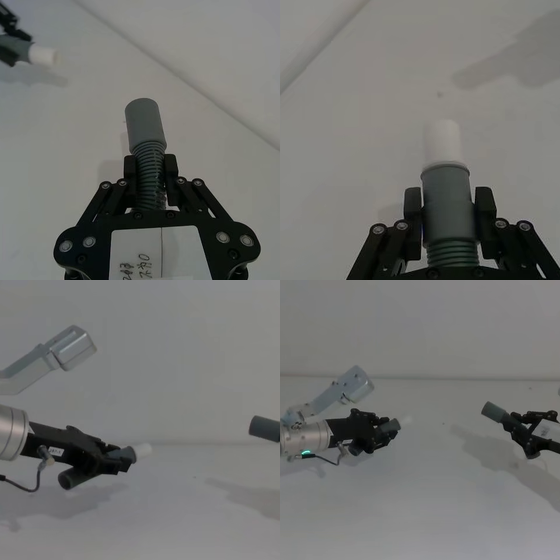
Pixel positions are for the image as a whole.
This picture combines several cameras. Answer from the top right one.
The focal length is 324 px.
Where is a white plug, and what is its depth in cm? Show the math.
Pixel: (442, 141)
Edges: (423, 145), (461, 142)
Apparent size = √((461 - 423)² + (145 - 142)²) = 38 px
True size ≈ 2.1 cm
Distance = focal length × true size / apparent size = 324 × 2.1 / 38 = 17.9 cm
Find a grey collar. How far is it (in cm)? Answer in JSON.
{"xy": [447, 199], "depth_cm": 15.0}
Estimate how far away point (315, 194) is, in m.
0.280
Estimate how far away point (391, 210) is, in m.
0.259
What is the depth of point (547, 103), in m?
0.292
